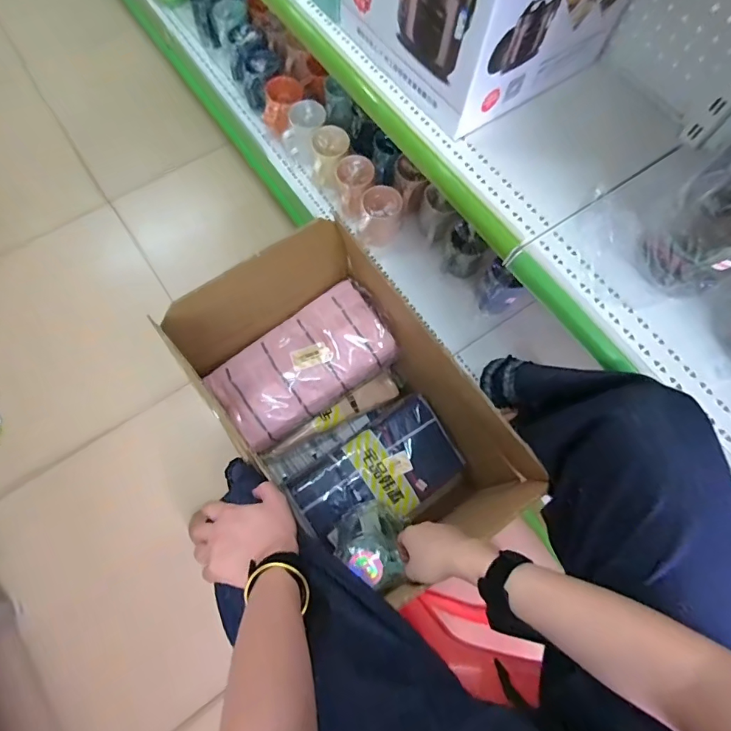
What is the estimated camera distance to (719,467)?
398mm

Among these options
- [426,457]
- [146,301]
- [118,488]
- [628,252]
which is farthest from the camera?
[146,301]

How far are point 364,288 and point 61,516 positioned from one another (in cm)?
92.4

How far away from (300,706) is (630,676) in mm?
266

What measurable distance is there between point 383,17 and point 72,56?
116.2cm

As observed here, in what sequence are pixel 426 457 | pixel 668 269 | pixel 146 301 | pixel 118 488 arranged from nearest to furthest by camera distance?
pixel 668 269 < pixel 426 457 < pixel 118 488 < pixel 146 301

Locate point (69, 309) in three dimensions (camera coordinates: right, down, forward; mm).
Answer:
(-868, -163, 1294)

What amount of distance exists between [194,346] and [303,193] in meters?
0.561

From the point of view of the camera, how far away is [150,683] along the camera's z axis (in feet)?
3.370

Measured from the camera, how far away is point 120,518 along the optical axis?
3.842 ft

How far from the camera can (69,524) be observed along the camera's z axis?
1.069 metres

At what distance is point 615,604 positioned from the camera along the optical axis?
14.85 inches

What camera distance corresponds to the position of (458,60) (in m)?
0.538

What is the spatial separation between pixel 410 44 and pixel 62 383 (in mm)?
1203

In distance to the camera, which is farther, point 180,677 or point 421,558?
point 180,677

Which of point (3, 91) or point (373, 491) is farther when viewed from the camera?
point (3, 91)

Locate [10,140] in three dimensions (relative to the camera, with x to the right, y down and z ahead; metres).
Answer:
(-0.996, -0.632, 1.238)

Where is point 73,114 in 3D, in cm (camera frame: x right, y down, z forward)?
(-84.6, -72.7, 127.9)

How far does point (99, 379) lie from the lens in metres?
1.317

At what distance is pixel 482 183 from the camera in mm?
602

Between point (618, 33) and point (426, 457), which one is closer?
point (618, 33)

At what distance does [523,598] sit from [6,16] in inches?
70.02

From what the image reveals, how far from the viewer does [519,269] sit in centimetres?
58.3
